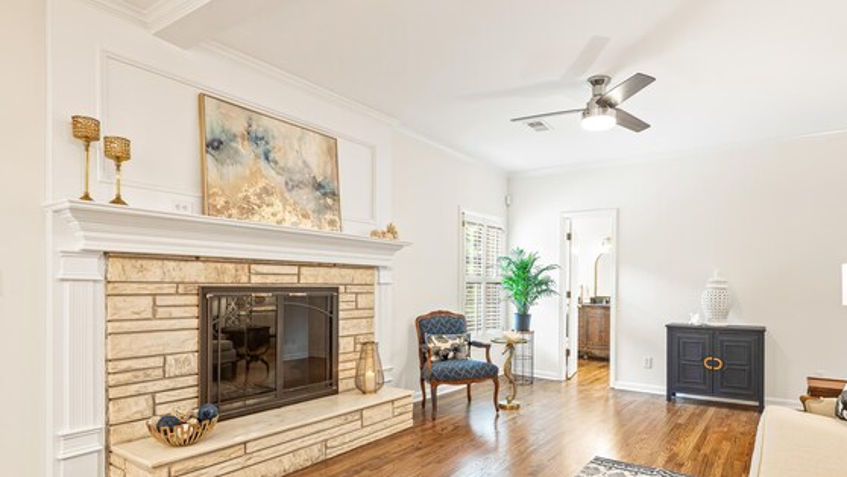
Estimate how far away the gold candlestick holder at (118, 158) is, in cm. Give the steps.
Edge pixels: (116, 135), (116, 204)
Physical span ≈ 37.8 cm
Span in the image = 204 - 135 = 69 px
Focal length ≈ 500 px
Distance from the camera = focal length · physical span / span in the image = 500 · 37.8 / 69 = 273.9 cm
